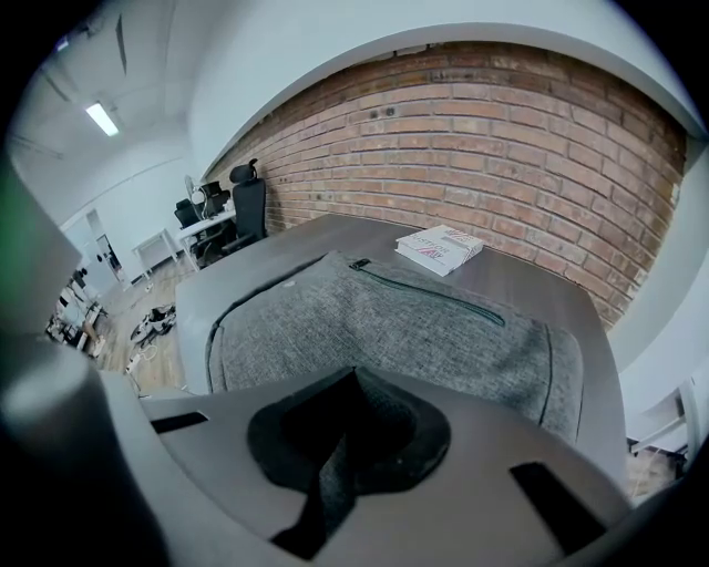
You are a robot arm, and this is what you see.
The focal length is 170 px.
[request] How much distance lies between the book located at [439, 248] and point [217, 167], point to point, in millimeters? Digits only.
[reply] 3070
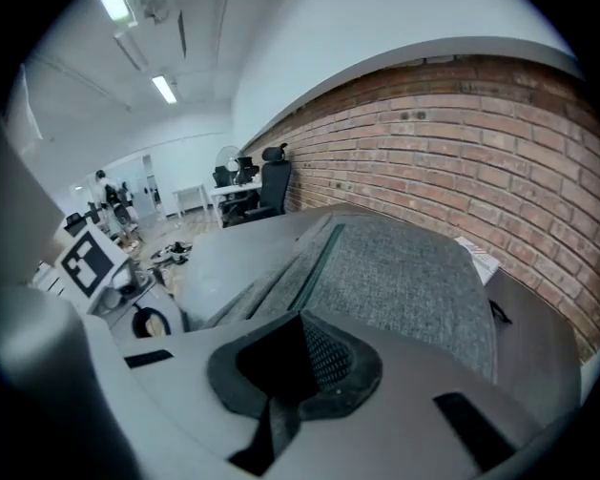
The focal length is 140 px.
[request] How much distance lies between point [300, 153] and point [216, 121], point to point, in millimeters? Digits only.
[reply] 3585
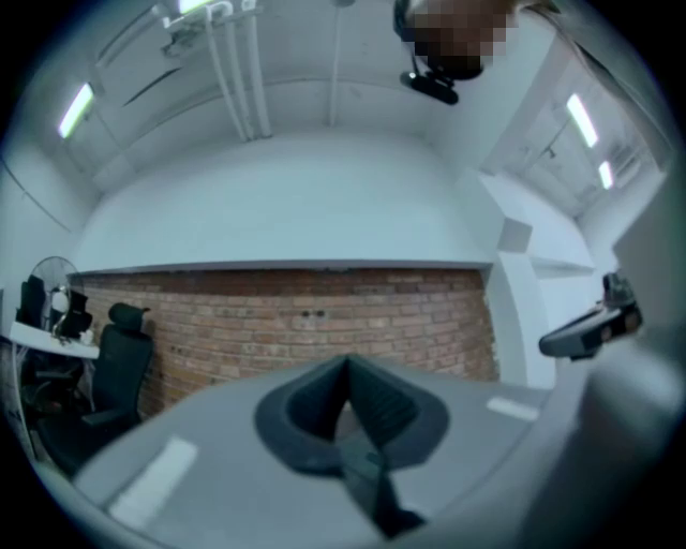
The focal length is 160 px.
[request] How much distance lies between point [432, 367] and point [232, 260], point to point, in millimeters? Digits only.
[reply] 1105
